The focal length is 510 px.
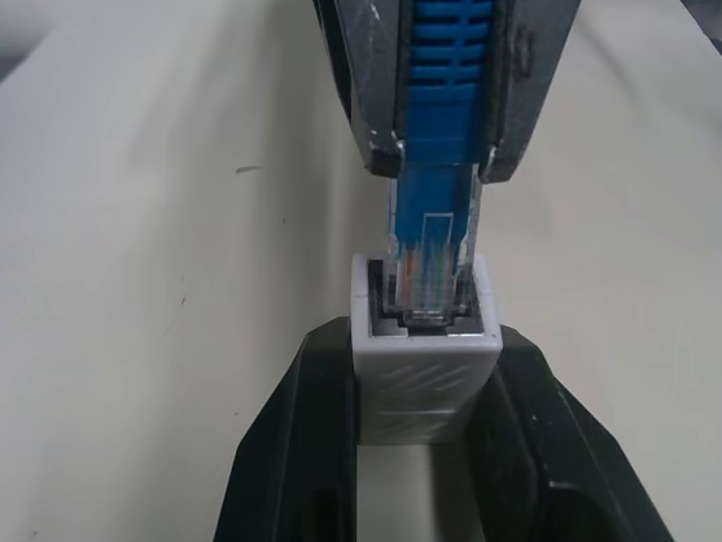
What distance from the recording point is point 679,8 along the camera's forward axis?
0.773 feet

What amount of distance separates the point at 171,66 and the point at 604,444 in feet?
0.598

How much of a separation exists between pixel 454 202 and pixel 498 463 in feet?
0.117

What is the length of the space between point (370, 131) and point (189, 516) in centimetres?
7.1

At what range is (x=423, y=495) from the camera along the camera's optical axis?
87 millimetres

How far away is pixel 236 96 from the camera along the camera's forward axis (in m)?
0.173

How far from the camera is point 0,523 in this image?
0.086 metres

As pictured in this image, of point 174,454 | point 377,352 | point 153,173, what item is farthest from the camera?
point 153,173

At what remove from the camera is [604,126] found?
0.171m

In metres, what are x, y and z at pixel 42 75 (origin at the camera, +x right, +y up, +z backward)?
(-0.110, 0.068, -0.178)

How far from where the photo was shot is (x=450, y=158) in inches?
2.50

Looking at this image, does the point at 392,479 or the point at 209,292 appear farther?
the point at 209,292

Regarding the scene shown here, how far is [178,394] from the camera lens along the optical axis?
0.330ft

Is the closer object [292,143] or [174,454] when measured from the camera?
[174,454]

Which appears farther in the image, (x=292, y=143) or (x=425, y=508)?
(x=292, y=143)

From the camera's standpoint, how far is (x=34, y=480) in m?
0.090

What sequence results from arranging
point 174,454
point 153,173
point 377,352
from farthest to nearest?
point 153,173 → point 174,454 → point 377,352

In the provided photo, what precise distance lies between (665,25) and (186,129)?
20.8 centimetres

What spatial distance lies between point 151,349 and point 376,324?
5.8 cm

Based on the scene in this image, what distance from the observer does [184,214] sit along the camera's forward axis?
0.446 ft

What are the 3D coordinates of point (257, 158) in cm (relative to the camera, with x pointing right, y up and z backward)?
(-3.1, 3.3, -15.2)

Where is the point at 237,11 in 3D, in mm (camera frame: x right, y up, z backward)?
(-51, 107, -212)
